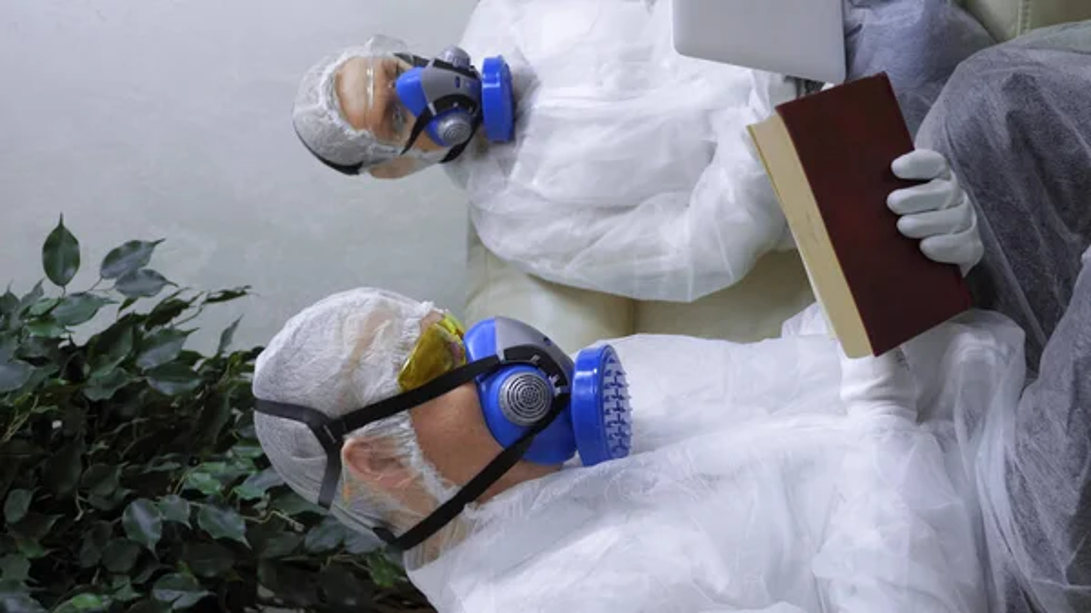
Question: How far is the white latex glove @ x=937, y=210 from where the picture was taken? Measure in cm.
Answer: It's about 137.8 centimeters away.

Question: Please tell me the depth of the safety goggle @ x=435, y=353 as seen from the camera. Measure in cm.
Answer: Maybe 144.9 centimeters.

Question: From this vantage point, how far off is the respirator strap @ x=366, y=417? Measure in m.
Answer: Its depth is about 1.425 meters.

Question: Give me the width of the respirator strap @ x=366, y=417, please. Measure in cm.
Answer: Around 1.3 centimeters, I'd say.

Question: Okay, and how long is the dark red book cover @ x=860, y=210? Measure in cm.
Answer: I'd guess 19.4 centimeters.

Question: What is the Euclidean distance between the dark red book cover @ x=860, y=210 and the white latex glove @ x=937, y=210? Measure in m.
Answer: They're about 0.063 meters apart.

